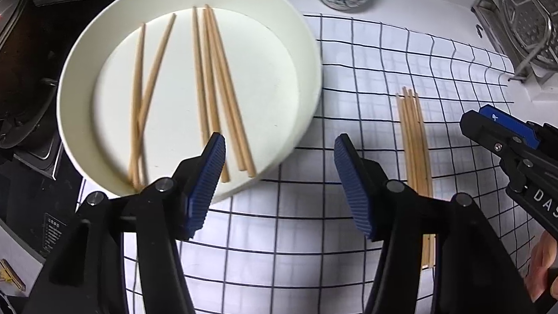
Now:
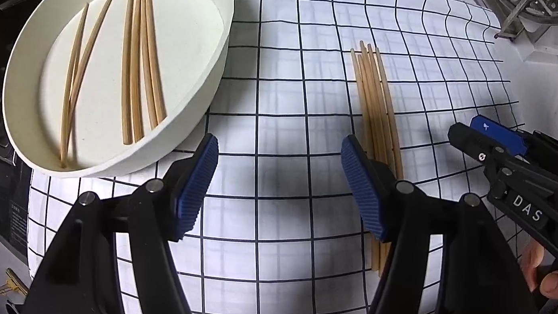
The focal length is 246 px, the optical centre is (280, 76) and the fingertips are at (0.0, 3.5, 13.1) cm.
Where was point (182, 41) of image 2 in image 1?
[257, 79]
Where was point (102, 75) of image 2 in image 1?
[173, 104]
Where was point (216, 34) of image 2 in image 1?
[290, 75]
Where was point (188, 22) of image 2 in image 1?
[260, 60]
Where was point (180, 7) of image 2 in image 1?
[249, 43]
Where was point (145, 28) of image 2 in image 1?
[217, 60]
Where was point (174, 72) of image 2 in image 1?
[254, 111]
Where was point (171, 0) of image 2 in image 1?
[239, 34]
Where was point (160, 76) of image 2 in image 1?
[239, 112]
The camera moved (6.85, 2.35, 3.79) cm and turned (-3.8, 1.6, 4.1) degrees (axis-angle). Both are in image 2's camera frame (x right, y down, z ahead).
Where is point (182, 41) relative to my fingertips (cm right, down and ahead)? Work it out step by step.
Same point in image 1: (257, 79)
Lens distortion: too large to triangulate
Depth by eye: about 24.2 cm
Right of the camera: about -10.2 cm
Down from the camera: about -3.6 cm
From the fingertips = (right, down, depth) - fingertips = (-10.2, -3.6, 24.2) - (0.0, 3.5, 13.1) = (-10.2, -7.1, 11.1) cm
Between the fingers? no
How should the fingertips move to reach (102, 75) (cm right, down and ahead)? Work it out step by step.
Same point in image 1: (173, 104)
Lens distortion: too large to triangulate
Depth by eye: about 21.5 cm
Right of the camera: about -19.2 cm
Down from the camera: about -0.1 cm
From the fingertips = (right, down, depth) - fingertips = (-19.2, -0.1, 21.5) - (0.0, 3.5, 13.1) = (-19.2, -3.6, 8.4) cm
Between the fingers? no
